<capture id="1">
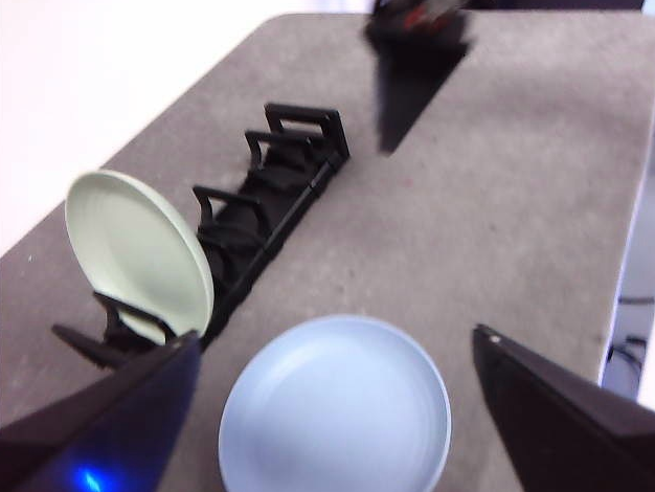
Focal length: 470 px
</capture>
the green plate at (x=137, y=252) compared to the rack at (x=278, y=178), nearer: The green plate.
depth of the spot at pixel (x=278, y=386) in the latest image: 45.8cm.
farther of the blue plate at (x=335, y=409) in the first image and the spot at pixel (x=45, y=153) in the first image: The spot at pixel (x=45, y=153) in the first image.
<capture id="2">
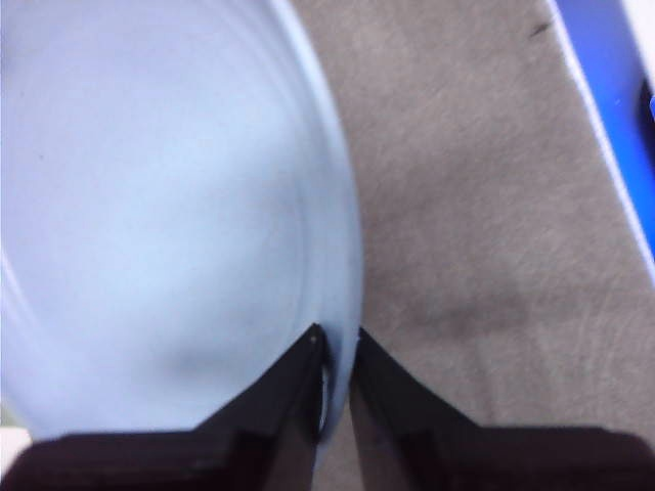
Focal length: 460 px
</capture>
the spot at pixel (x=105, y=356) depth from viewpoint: 19.1cm.
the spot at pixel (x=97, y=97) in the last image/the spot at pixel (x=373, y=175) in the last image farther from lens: The spot at pixel (x=373, y=175) in the last image.
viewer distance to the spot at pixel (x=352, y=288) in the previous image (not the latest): 51.8cm.
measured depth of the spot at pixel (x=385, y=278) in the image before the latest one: 51.4cm.
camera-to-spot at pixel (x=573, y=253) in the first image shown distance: 47.7cm.
